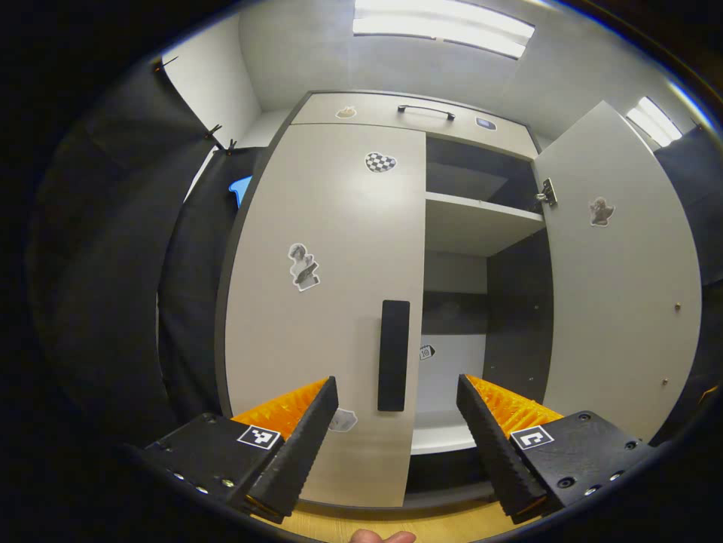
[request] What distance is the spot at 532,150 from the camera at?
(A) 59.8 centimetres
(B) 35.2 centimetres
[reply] B
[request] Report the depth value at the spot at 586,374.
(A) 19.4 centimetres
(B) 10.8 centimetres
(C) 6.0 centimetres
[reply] A
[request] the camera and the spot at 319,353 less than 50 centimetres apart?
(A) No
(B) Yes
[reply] B
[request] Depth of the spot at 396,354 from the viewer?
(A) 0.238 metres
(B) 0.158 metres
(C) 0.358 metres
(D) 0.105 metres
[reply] A
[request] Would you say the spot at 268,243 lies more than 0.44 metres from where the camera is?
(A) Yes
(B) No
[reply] B
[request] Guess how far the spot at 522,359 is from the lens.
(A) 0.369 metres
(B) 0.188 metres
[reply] A
